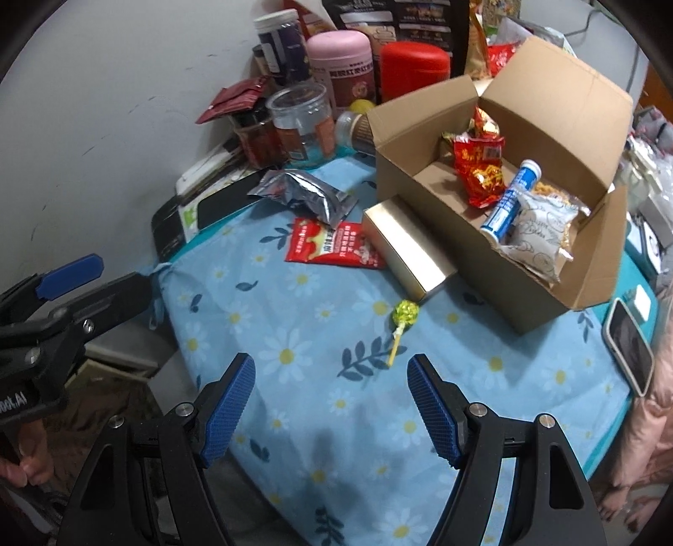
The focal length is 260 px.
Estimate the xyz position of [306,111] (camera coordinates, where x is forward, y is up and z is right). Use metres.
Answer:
(0.263, 0.213, -0.031)

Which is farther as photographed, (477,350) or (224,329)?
(224,329)

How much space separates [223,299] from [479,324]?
27.8 cm

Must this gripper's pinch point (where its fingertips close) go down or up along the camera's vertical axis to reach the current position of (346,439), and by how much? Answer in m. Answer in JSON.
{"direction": "down", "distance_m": 0.101}

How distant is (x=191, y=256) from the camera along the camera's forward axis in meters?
0.31

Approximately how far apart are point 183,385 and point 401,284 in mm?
592

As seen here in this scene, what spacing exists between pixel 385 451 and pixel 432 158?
352mm

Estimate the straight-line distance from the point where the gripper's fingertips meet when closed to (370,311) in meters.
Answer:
0.13

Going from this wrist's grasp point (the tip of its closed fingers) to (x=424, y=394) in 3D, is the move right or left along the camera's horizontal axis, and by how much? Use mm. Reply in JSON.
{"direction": "right", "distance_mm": 35}

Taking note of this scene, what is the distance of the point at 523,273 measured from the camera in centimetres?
15.7

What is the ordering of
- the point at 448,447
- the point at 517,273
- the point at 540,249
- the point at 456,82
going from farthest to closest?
the point at 456,82 → the point at 540,249 → the point at 517,273 → the point at 448,447

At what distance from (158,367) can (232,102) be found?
2.793 feet

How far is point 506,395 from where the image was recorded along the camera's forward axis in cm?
19.3

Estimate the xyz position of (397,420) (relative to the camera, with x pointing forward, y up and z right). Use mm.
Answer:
(205, -121, 59)

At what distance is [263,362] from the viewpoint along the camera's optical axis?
0.797 feet

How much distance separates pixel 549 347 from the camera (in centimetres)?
19.8

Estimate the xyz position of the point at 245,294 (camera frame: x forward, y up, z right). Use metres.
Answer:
(0.277, -0.009, -0.095)

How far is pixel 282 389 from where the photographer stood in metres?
0.23

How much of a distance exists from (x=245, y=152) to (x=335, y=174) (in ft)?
0.51

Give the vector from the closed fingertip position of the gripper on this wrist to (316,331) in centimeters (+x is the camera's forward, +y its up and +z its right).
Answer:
(12.1, -0.8, -1.5)

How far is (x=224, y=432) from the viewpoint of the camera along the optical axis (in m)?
0.08

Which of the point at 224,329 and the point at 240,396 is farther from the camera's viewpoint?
the point at 224,329

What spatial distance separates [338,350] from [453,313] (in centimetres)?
12.0

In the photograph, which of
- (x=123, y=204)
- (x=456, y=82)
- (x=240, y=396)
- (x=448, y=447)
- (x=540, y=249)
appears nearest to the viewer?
(x=448, y=447)

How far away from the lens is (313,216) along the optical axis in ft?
0.99

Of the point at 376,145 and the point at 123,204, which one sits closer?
the point at 376,145

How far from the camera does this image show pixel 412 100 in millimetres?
217
